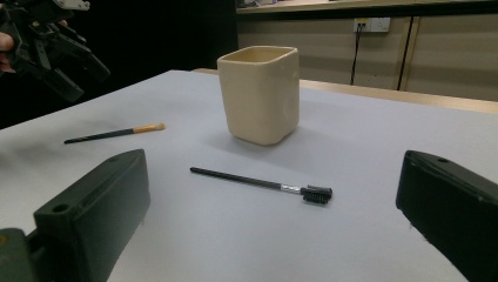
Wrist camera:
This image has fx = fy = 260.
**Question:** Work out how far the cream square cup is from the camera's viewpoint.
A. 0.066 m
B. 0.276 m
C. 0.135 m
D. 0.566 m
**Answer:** B

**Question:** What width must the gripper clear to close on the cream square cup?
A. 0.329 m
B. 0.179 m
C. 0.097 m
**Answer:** C

